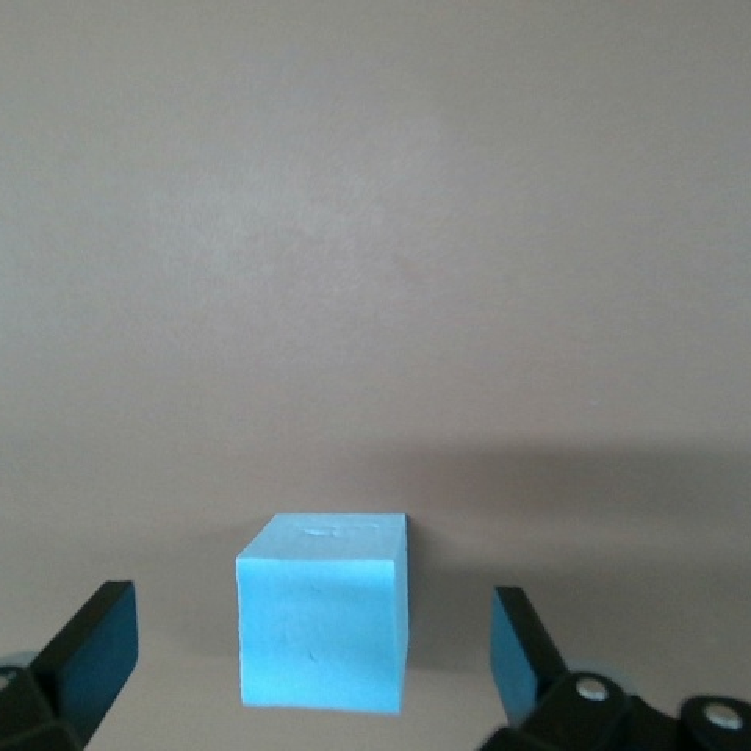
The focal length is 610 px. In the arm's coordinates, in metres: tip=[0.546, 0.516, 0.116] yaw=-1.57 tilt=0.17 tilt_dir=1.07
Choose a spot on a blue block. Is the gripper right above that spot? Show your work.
Blue block: pixel (323, 610)
Going straight down, the gripper lands at: (372, 498)
Offset right in the picture ≈ -0.009 m
Offset up in the picture ≈ -0.024 m
Picture right, in the arm's axes = (cos(yaw), sin(yaw)) = (cos(-1.57), sin(-1.57)) = (0.001, -1.000)
Picture up, in the arm's axes = (-sin(yaw), cos(yaw)) = (1.000, 0.001)
Move = offset right * picture right + offset up * picture up = -0.009 * (0.001, -1.000) + (-0.024) * (1.000, 0.001) = (-0.024, 0.009) m
Goal = tip + move = (0.546, 0.516) + (-0.024, 0.009) = (0.522, 0.525) m
Length of the move = sqrt((-0.024)^2 + 0.009^2) = 0.026 m
Lined up (within 0.02 m)? 0.026 >= 0.02, so no
